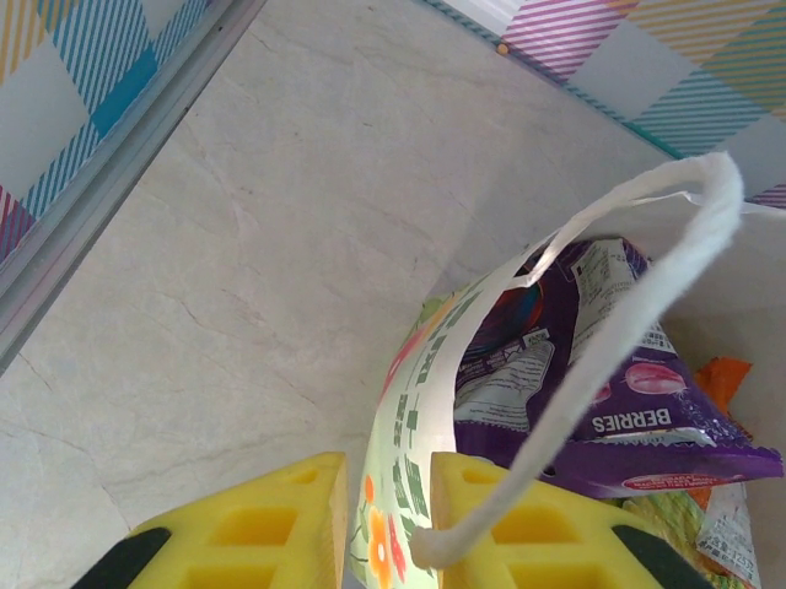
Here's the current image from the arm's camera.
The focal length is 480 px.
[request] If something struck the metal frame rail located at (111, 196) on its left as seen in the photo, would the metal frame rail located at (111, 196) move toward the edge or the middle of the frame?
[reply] the middle
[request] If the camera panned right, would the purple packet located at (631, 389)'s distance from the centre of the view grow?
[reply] no
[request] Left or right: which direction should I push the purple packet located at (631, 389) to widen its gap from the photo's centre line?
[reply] right
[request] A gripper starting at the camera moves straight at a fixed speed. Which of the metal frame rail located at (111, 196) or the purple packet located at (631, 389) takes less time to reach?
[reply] the purple packet
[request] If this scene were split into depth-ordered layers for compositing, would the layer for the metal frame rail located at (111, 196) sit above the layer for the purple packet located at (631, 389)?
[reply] no
